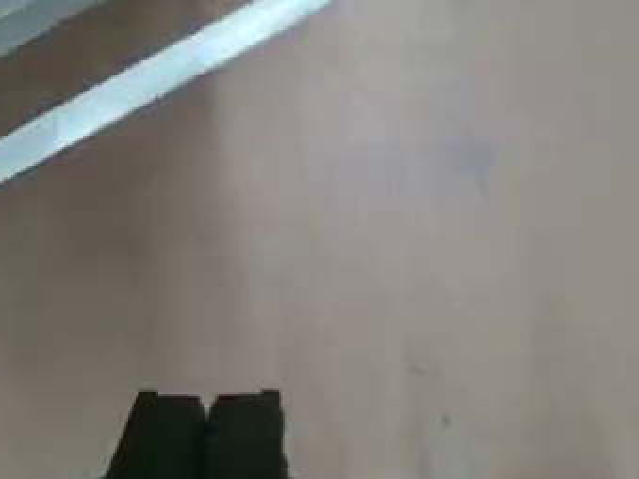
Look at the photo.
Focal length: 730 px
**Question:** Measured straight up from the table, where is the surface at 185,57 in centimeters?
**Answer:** 25.5 centimeters

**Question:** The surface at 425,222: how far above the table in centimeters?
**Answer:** 0.0 centimeters

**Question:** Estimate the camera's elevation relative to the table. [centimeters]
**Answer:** 39.6 centimeters

